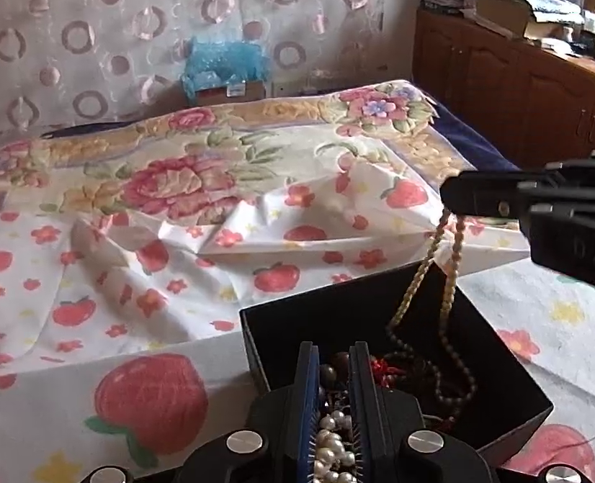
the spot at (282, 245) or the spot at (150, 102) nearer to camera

the spot at (282, 245)

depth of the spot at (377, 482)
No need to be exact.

7 cm

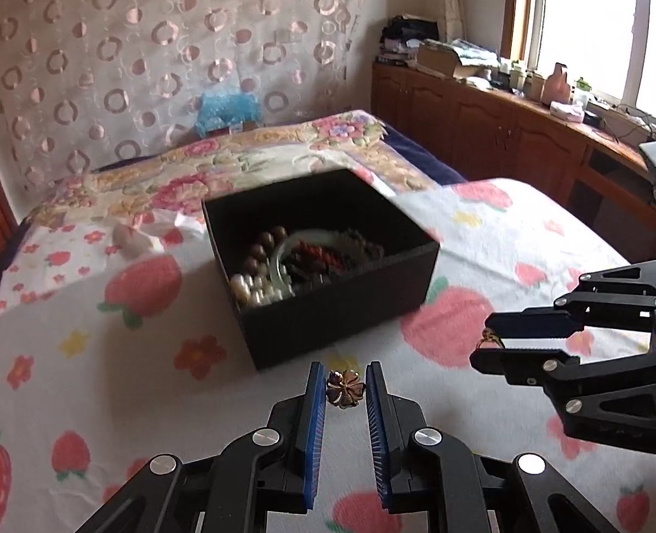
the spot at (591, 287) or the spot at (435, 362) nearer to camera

the spot at (591, 287)

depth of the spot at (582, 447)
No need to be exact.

14 cm

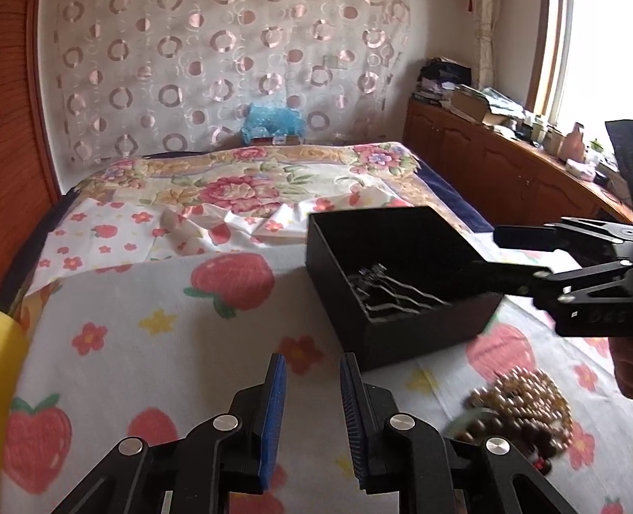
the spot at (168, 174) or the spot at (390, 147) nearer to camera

the spot at (168, 174)

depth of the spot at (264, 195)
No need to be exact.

101 cm

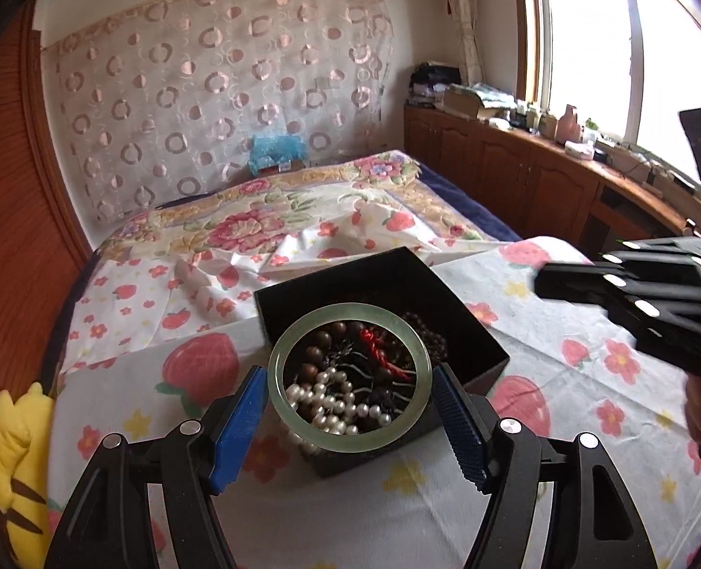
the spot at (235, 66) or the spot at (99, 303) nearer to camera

the spot at (99, 303)

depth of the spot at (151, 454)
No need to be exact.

6 cm

